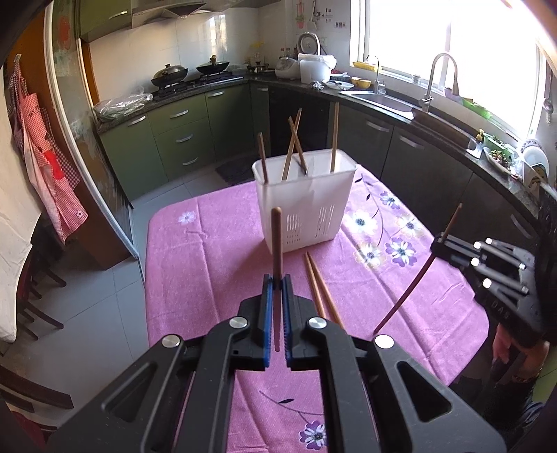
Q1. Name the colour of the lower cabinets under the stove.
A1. Dark green

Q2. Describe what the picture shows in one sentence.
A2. Black robotic grippers reach over a kitchen table with a purple floral cloth, where thin brown sticks lie beside a white container holding more sticks.

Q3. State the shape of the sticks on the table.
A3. Long and thin

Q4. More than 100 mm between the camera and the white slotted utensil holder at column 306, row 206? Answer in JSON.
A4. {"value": true}

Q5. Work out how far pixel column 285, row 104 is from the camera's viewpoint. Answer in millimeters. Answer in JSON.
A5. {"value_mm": 1321}

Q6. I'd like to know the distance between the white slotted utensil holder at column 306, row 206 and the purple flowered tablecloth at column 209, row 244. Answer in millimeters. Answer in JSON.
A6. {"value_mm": 210}

